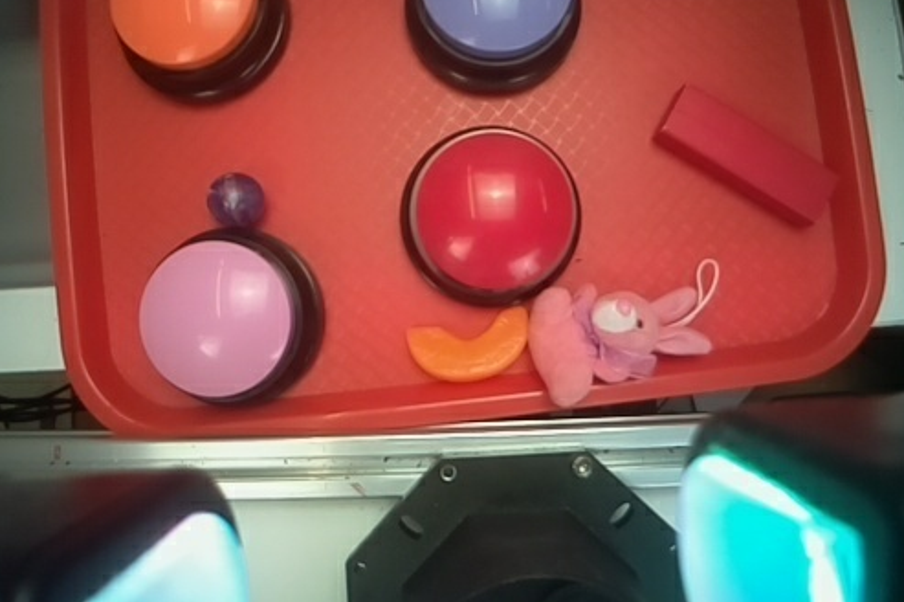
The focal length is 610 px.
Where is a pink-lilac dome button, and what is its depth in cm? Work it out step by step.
Pixel: (219, 318)
Edges: (140, 316), (321, 316)
Size in the image = 321 - 140 = 181 px
True size ≈ 7.9 cm
Distance from the camera = focal length × true size / size in the image = 610 × 7.9 / 181 = 26.6 cm
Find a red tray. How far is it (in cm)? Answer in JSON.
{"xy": [343, 235], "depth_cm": 29.7}
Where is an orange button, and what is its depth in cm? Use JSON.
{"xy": [187, 2], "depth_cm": 26.1}
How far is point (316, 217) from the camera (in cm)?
29.8
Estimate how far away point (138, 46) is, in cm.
26.4
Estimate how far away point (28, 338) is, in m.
0.293
